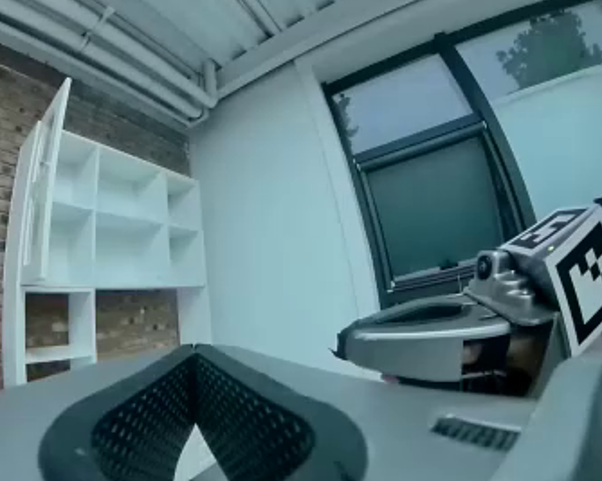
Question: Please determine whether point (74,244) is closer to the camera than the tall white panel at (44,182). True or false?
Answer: False.

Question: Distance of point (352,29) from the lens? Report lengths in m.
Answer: 1.588 m.

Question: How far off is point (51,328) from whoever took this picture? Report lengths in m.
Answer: 0.837 m.

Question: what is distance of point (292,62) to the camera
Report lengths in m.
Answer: 1.770 m.

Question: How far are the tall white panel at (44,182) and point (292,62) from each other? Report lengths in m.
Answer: 1.831 m.

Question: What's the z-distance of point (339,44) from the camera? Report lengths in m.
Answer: 1.627 m.

